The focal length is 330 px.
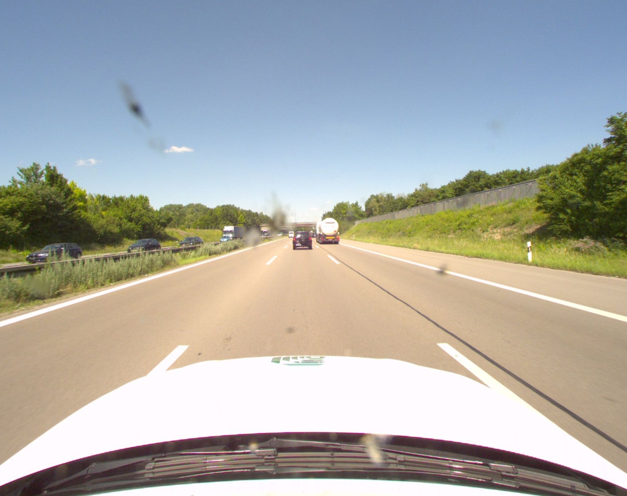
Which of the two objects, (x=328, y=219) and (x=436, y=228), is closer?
(x=436, y=228)

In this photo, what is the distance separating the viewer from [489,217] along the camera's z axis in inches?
1193

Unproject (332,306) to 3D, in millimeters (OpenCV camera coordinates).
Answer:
(349, 1156, 6854)

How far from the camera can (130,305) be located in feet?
22.8

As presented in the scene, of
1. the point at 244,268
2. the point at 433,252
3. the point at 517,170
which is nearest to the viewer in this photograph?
the point at 244,268

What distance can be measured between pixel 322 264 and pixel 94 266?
372 inches

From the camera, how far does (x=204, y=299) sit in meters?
7.57

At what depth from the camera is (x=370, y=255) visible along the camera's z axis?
22305mm

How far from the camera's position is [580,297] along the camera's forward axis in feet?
25.6

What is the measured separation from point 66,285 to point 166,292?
2.98 m

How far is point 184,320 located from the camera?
19.3ft

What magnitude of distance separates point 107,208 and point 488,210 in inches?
2668

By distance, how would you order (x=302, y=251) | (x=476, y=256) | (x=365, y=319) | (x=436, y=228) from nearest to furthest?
(x=365, y=319)
(x=476, y=256)
(x=302, y=251)
(x=436, y=228)

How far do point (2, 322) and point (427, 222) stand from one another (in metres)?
43.9

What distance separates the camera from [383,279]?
10791mm

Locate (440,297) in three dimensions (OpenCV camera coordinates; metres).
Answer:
(2.87, 1.09, 7.84)

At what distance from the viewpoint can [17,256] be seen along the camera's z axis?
3151 cm

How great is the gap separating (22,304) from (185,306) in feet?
12.5

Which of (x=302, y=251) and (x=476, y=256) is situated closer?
(x=476, y=256)

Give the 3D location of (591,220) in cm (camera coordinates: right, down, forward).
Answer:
(1351, -137, 1704)

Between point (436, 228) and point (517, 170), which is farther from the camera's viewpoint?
point (517, 170)

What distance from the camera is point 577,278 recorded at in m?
11.2

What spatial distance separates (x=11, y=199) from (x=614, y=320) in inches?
1786
